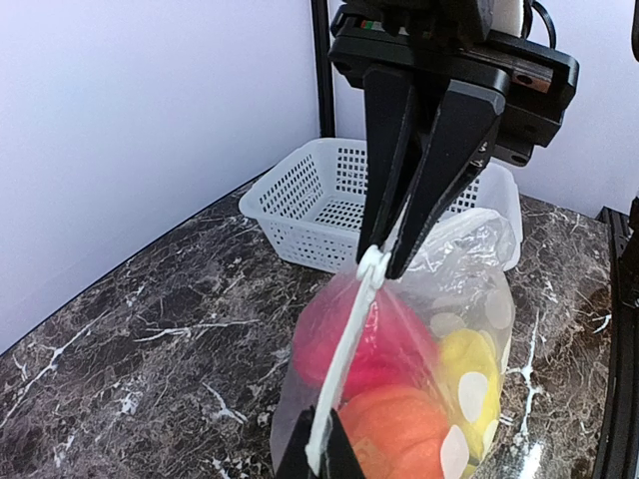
Between pixel <217, 282> and pixel <527, 328>, the object deeper in the scene is pixel <217, 282>.
Pixel <362, 433> is at a depth of five inches.
As the crow flies, pixel <362, 433> to pixel <42, 48> is twenty-three inches.
Seen from the camera, pixel <260, 289> lies at a depth of eighteen inches.
The camera depth at pixel <42, 48> is thirteen inches.
Pixel <112, 112> sits eighteen inches from the camera.
